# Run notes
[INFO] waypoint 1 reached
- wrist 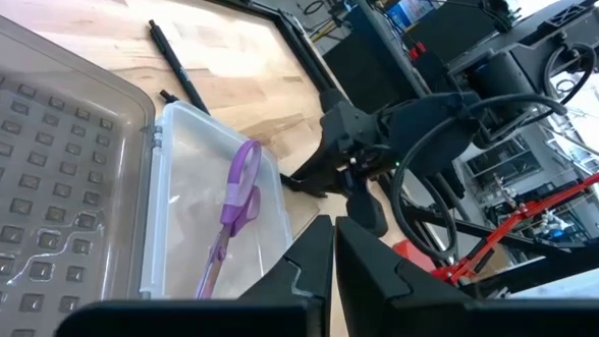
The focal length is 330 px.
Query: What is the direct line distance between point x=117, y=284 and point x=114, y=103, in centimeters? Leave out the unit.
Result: 14.8
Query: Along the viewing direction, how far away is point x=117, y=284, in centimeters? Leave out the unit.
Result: 20.2
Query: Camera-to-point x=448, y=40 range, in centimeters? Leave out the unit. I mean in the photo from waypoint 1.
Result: 118.4
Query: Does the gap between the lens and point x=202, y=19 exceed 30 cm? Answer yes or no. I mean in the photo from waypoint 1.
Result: Yes.
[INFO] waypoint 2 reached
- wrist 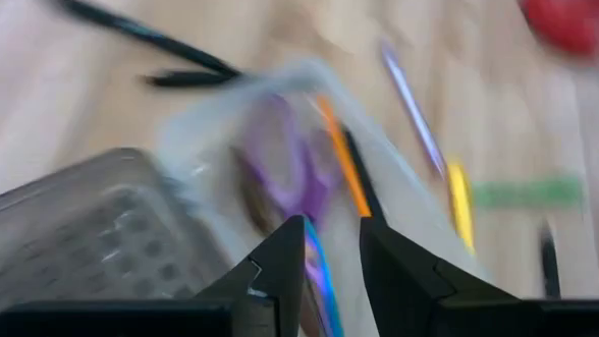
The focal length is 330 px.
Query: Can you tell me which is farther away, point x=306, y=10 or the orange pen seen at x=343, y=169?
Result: point x=306, y=10
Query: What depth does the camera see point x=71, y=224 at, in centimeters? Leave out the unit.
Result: 19.1
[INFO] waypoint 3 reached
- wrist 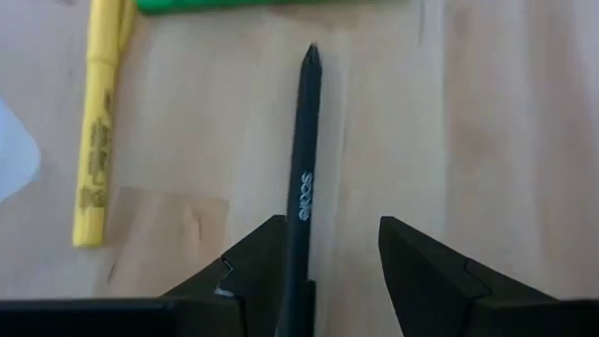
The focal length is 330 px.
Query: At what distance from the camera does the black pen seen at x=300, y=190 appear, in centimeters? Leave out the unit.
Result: 13.1
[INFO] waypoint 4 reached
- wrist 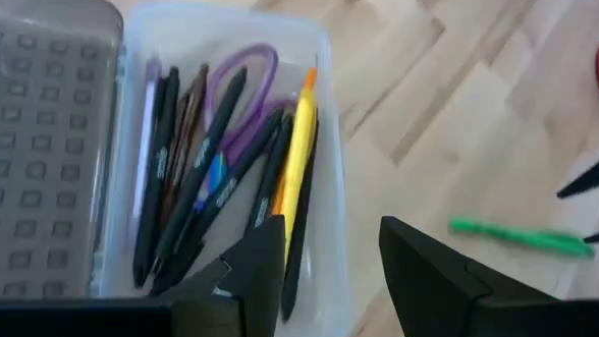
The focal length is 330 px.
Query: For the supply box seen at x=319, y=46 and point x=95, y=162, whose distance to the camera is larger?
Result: supply box seen at x=319, y=46
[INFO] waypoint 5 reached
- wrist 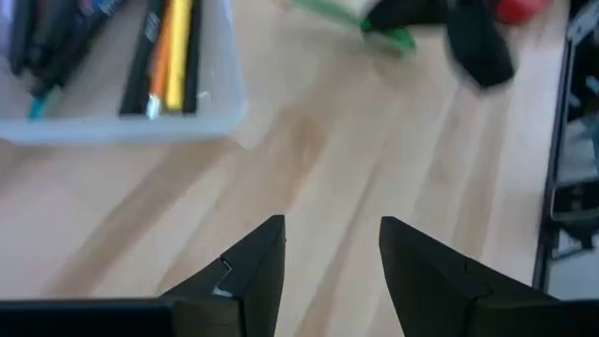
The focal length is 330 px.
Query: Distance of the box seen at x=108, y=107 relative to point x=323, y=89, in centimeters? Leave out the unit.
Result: 16.1
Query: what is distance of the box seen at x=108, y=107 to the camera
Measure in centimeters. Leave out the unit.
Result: 20.5
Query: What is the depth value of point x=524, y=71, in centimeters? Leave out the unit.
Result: 43.6
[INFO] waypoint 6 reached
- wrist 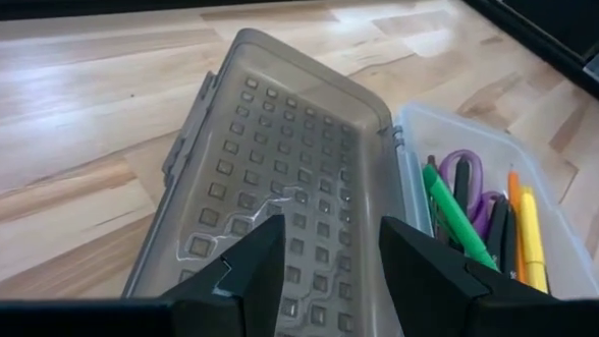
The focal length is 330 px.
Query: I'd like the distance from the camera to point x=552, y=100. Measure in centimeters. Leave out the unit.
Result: 50.9
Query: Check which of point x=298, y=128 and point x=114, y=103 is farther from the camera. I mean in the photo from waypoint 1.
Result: point x=298, y=128
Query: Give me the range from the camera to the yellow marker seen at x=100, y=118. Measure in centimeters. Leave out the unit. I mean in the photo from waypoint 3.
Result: 13.1
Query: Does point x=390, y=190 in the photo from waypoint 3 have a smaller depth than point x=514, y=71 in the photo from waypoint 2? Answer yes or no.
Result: Yes.
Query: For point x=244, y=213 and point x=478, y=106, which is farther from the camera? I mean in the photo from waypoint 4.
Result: point x=478, y=106
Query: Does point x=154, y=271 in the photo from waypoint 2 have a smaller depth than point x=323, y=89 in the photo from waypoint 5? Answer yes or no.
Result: Yes.
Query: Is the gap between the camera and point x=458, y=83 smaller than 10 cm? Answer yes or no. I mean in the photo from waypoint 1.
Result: No.
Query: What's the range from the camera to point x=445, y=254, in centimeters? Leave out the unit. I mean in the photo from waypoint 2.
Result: 25.9
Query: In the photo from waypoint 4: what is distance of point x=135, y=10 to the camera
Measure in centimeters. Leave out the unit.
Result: 24.4
